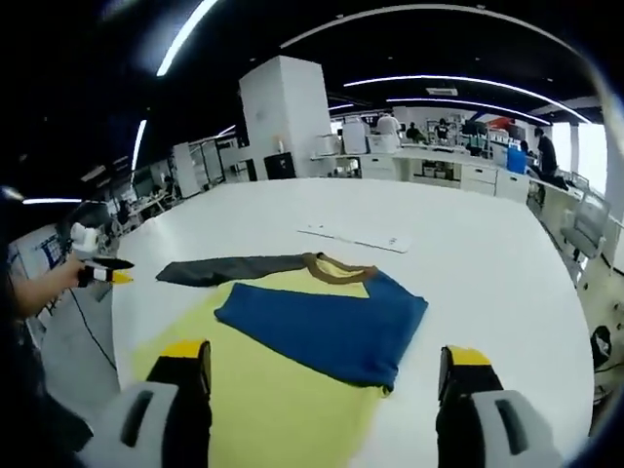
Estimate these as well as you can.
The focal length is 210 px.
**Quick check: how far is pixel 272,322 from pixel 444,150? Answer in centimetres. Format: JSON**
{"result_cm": 477.8}

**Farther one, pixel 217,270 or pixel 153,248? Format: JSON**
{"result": "pixel 153,248"}

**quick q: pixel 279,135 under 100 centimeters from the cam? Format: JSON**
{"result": false}

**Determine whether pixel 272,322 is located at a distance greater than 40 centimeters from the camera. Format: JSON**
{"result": false}

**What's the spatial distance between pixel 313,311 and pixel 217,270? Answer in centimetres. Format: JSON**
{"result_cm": 26.5}

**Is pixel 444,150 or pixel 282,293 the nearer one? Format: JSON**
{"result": "pixel 282,293"}

